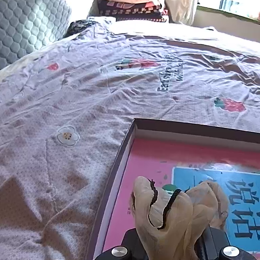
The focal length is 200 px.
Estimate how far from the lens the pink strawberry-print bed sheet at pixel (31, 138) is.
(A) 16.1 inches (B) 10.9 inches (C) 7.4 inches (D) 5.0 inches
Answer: (B) 10.9 inches
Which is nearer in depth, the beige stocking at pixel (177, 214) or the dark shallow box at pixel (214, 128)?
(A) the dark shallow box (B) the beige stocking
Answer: (B) the beige stocking
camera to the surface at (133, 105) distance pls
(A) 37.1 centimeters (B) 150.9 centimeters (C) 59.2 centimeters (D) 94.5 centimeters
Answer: (A) 37.1 centimeters
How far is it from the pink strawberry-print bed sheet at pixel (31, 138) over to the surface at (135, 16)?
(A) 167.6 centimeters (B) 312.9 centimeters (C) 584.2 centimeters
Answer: (A) 167.6 centimeters
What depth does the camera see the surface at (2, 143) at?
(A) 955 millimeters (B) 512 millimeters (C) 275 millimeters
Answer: (C) 275 millimeters
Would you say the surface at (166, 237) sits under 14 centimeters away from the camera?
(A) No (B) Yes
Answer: (B) Yes
